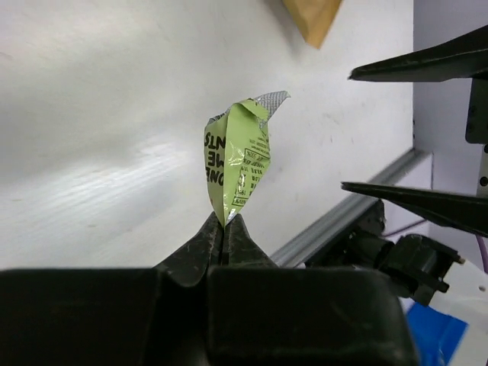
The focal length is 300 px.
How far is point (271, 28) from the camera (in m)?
0.316
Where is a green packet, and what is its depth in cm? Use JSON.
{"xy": [236, 142], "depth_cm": 11.8}
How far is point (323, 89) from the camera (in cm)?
38.5
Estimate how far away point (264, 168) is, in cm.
13.2
